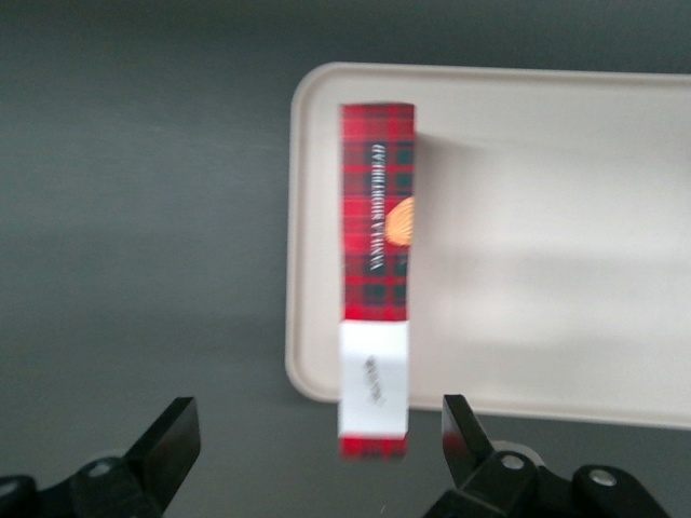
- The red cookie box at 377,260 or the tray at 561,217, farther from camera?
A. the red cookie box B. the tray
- B.
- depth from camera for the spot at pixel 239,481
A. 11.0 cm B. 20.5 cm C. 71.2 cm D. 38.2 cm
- D.
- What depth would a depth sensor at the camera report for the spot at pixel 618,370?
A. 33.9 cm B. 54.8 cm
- A.
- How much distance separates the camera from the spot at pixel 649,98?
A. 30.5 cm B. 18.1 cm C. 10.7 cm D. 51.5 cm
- A.
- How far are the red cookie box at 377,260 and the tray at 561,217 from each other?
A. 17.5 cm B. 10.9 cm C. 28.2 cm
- A.
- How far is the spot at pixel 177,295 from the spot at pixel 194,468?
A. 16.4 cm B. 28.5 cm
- A.
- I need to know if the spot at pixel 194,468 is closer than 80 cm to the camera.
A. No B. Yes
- B.
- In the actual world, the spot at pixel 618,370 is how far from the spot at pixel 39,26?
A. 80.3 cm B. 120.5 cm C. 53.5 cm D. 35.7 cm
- C.
